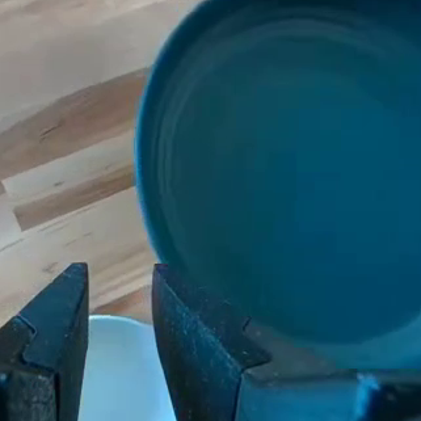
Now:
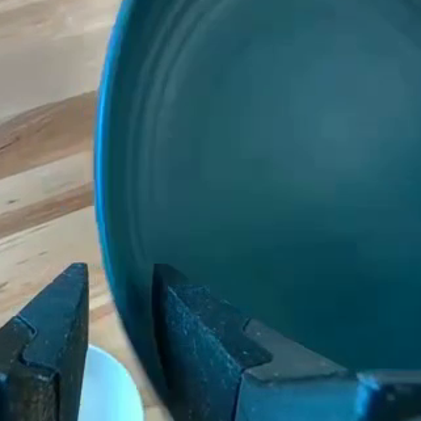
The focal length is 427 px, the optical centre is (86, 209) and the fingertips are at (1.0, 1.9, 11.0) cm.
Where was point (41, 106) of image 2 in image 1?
[83, 89]
